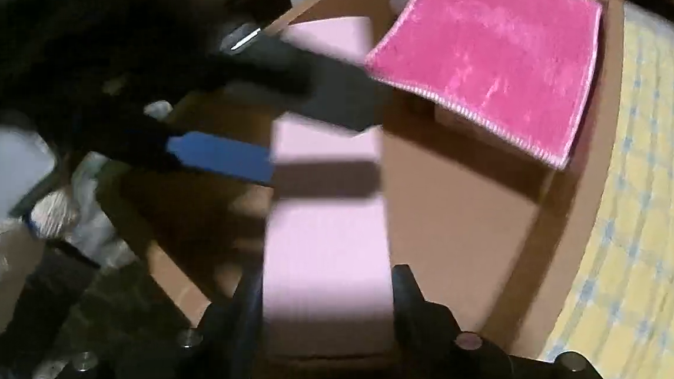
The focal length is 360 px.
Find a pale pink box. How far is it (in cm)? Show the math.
Position in the image: (328, 238)
Edge pixels: (265, 236), (387, 236)
Apparent size = 387 - 265 = 122 px
Physical size ≈ 3.9 cm
Depth = focal length × physical size / apparent size = 360 × 3.9 / 122 = 11.5 cm
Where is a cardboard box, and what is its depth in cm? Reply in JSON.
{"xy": [589, 161], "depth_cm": 13.6}
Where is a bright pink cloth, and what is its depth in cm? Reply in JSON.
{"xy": [495, 60], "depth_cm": 21.0}
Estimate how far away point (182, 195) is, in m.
0.233
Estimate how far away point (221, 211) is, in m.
0.260
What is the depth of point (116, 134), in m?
0.122
